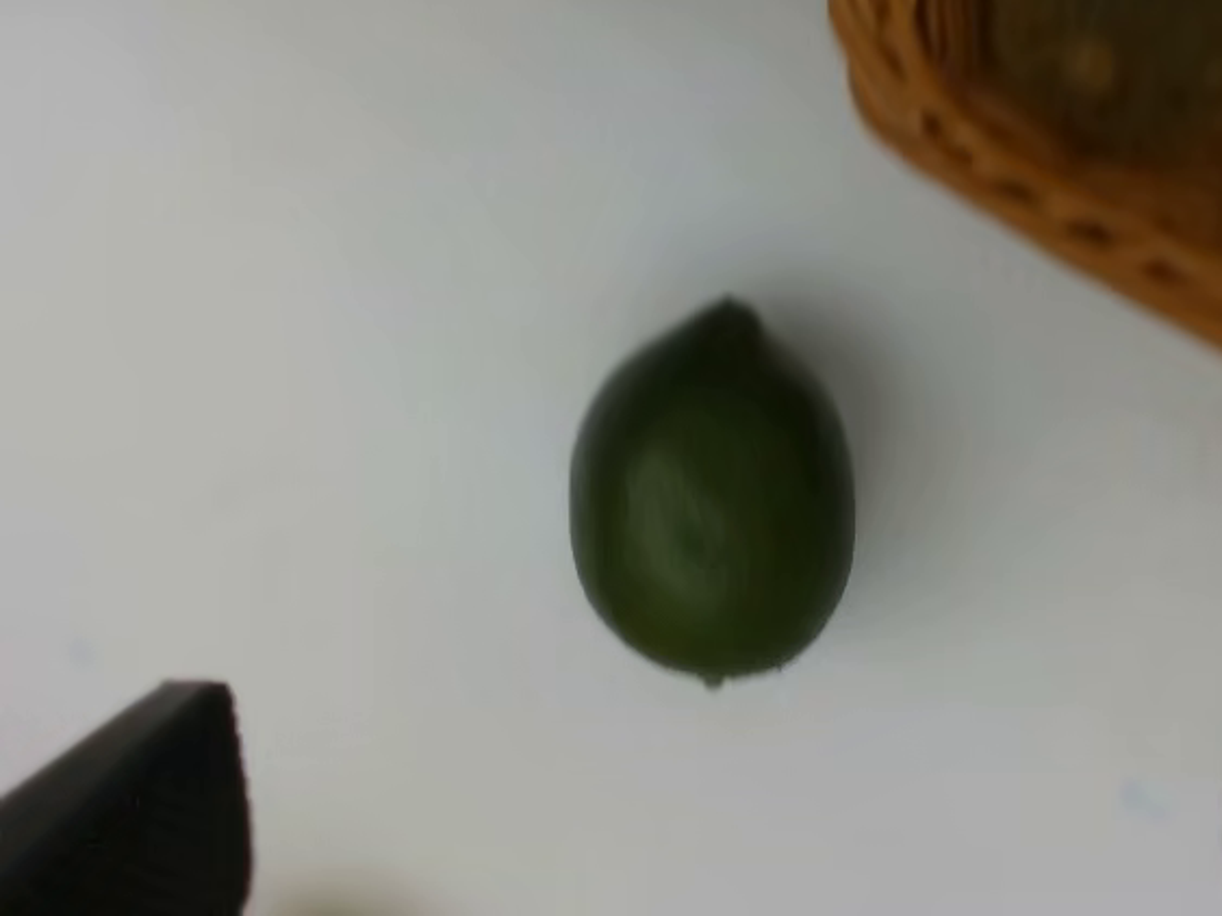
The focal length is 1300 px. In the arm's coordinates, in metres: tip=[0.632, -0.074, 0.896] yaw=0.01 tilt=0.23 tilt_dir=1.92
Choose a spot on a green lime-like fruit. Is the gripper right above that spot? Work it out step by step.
Green lime-like fruit: pixel (715, 493)
Going straight down, the gripper lands at: (764, 474)
Gap right in the image ≈ -0.009 m
Gap up in the image ≈ -0.003 m
Image right, in the arm's axes = (cos(yaw), sin(yaw)) = (cos(0.01), sin(0.01)) = (1.000, 0.010)
Image up, in the arm's axes = (-sin(yaw), cos(yaw)) = (-0.010, 1.000)
Move = gap right × image right + gap up × image up = -0.009 × (1.000, 0.010) + (-0.003) × (-0.010, 1.000) = (-0.009, -0.003) m
New position = tip + move = (0.632, -0.074) + (-0.009, -0.003) = (0.623, -0.077) m
Distance to move = √((-0.009)² + (-0.003)²) = 0.009 m
Lined up (within 0.02 m)? 0.009 < 0.02, so yes
